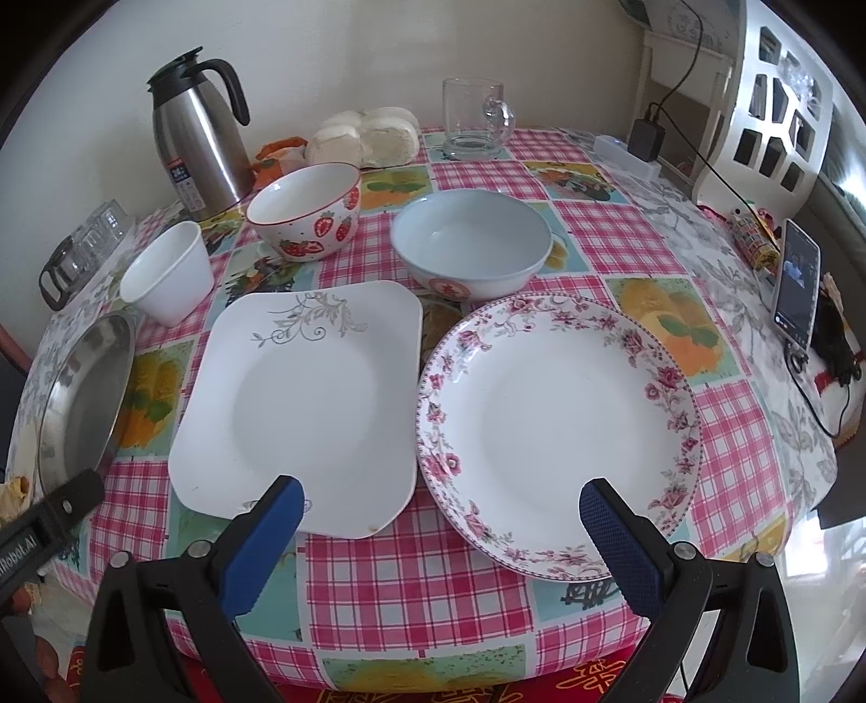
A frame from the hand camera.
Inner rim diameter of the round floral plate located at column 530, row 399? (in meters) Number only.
0.17

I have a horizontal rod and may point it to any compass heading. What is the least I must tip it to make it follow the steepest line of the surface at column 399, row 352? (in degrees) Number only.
40

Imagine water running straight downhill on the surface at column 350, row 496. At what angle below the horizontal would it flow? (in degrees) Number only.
34

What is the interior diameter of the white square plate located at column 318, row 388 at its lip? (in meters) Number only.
0.18

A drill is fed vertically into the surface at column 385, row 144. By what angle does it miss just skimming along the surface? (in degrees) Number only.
5

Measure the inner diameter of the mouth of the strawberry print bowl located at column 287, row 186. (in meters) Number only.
0.11

